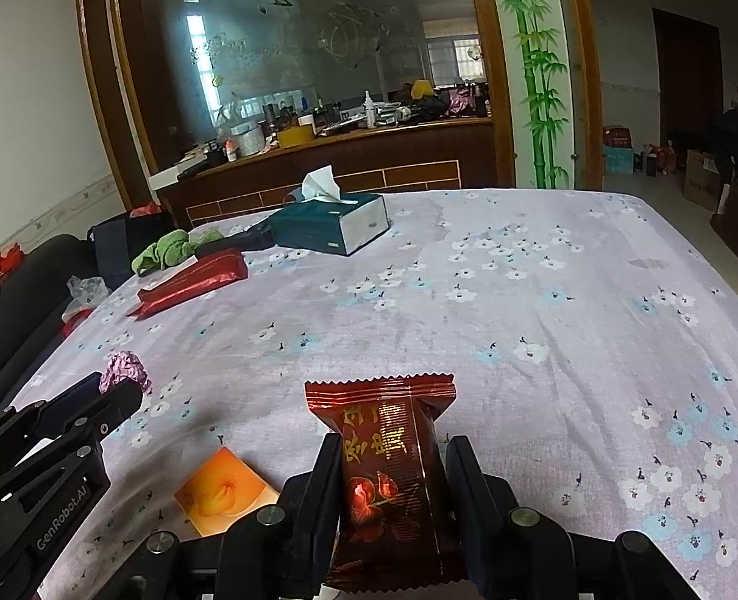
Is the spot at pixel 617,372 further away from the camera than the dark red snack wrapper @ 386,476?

Yep.

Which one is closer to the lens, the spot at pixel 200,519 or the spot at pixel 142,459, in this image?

The spot at pixel 200,519.

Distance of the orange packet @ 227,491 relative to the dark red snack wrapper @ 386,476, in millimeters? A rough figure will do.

118 mm.

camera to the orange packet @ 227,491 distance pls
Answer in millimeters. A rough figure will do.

169 mm.

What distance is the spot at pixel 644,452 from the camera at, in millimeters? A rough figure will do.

154 mm.

